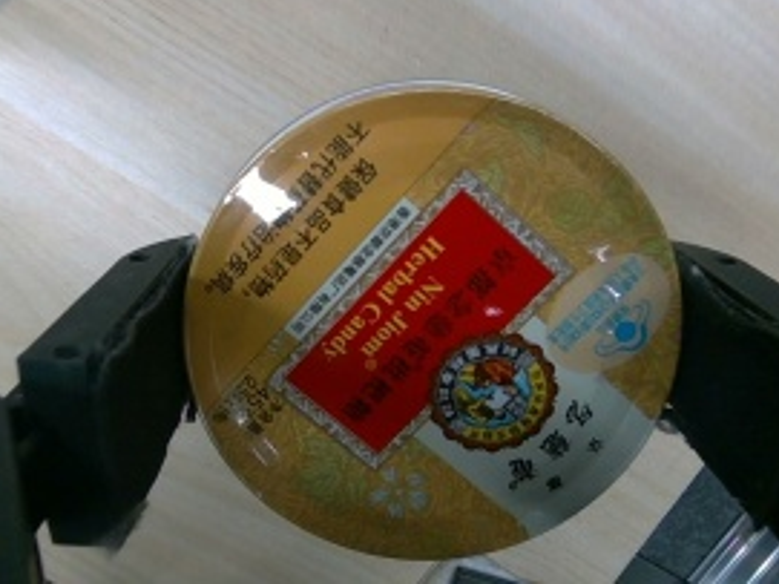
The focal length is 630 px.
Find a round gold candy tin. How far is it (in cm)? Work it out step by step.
Position in the image: (432, 303)
Edges: (188, 320), (679, 320)
Size in the image = 679 - 188 = 491 px
Real size ≈ 6.5 cm
Depth = focal length · real size / size in the image = 630 · 6.5 / 491 = 8.3 cm
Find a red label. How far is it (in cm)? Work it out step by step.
Position in the image: (467, 277)
Edges: (334, 417), (507, 232)
Size in the image = √((507 - 334)² + (417 - 232)²) = 253 px
Real size ≈ 3.3 cm
Depth = focal length · real size / size in the image = 630 · 3.3 / 253 = 8.2 cm
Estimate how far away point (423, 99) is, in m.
0.077
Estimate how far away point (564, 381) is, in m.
0.082
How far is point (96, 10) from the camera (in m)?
0.148
